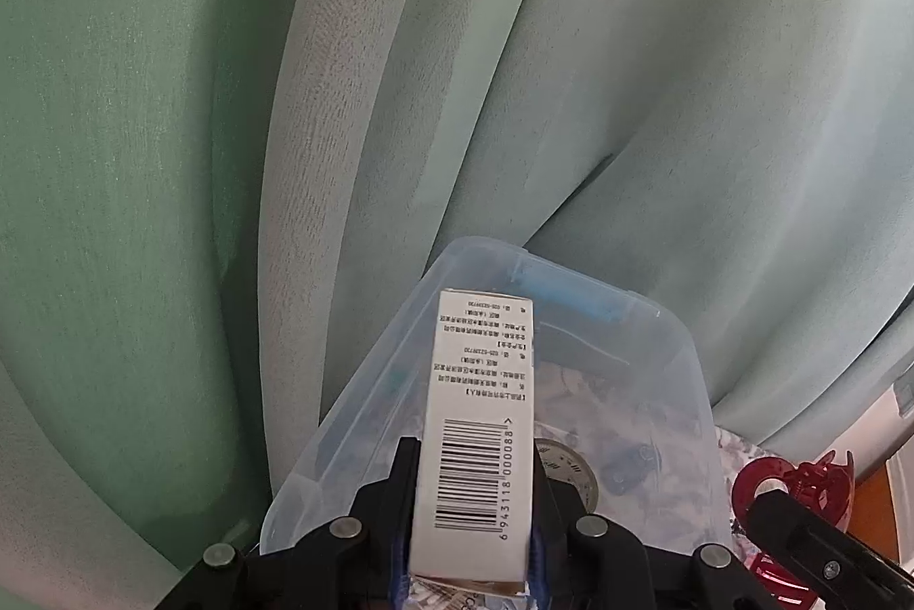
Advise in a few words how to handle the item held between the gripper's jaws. Grip gently to avoid crushing it
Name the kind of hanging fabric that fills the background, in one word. Curtain
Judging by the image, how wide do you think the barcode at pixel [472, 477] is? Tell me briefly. The barcode at pixel [472, 477]: about 1.3 centimetres.
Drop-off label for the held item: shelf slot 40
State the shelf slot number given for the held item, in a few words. Shelf slot 40
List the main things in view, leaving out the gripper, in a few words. White printed carton, translucent plastic bin, curtains, red translucent item
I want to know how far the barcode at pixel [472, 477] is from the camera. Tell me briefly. 8.2 centimetres or so.
